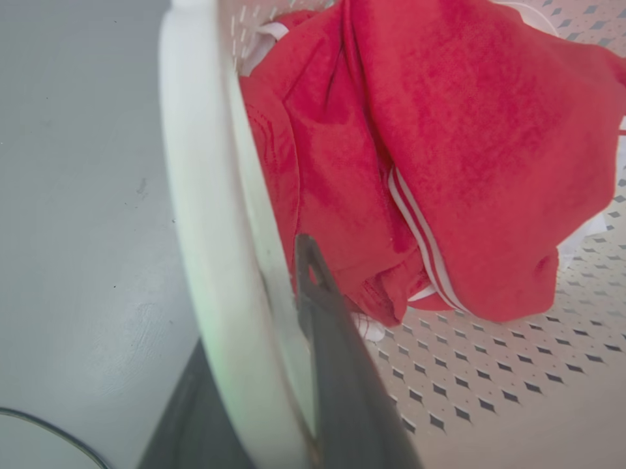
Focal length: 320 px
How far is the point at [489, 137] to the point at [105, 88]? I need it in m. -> 0.436
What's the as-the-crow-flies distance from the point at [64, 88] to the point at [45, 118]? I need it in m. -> 0.046
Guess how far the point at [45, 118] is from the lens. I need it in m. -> 0.370
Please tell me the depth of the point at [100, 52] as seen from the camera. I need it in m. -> 0.379
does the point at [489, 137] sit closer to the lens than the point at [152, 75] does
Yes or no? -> Yes.
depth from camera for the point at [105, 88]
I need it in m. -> 0.382
